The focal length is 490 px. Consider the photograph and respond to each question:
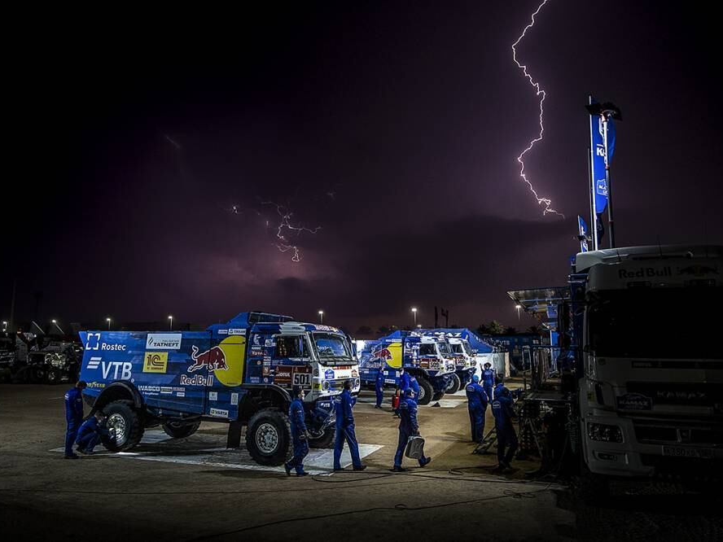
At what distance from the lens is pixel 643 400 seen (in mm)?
6063

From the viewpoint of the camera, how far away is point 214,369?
10.1 meters

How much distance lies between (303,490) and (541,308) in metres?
14.4

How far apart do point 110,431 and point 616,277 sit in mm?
10027

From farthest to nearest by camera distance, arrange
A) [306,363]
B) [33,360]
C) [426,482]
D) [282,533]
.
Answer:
[33,360] > [306,363] > [426,482] > [282,533]

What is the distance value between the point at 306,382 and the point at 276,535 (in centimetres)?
410

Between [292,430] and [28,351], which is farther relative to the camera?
[28,351]

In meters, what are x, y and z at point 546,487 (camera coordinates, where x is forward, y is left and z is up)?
(7.54, -2.86, -3.34)

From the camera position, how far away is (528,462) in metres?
9.25

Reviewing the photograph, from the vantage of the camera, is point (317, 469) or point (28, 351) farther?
point (28, 351)

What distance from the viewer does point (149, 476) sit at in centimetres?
825

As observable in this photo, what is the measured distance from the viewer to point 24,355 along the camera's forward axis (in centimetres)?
2975

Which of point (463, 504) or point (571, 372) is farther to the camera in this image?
point (571, 372)

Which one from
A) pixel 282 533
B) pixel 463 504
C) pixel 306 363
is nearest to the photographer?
pixel 282 533

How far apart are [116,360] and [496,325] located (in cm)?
6309

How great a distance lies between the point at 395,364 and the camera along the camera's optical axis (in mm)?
20911

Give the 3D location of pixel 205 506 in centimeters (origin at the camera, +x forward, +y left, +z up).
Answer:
(660, 211, -320)

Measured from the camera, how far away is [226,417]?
986cm

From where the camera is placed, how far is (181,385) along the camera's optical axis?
1028 centimetres

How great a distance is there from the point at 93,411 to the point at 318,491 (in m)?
5.98

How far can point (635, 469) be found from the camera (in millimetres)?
5941

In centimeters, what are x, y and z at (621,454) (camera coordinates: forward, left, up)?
(602, -320, -226)

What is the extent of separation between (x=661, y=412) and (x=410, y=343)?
50.1 ft
